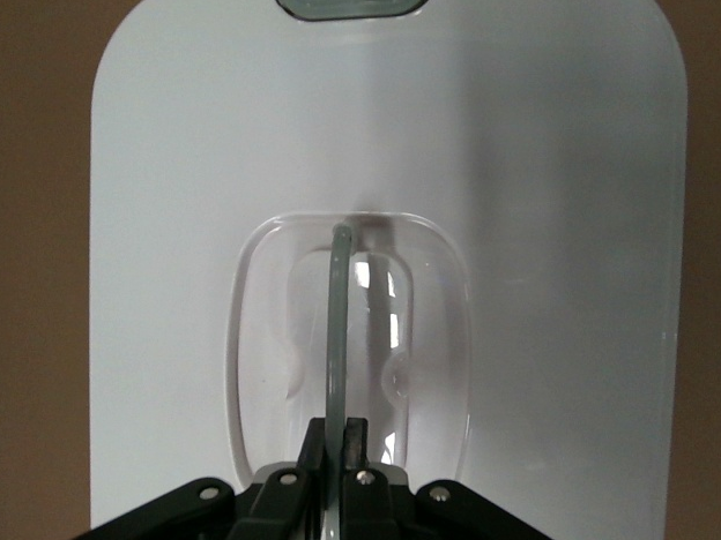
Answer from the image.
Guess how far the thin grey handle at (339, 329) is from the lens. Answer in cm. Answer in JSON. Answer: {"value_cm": 19.3}
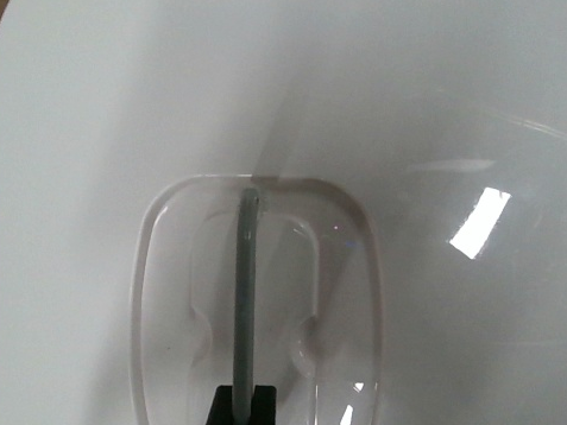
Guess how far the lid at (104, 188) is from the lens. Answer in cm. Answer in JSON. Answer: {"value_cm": 22.1}
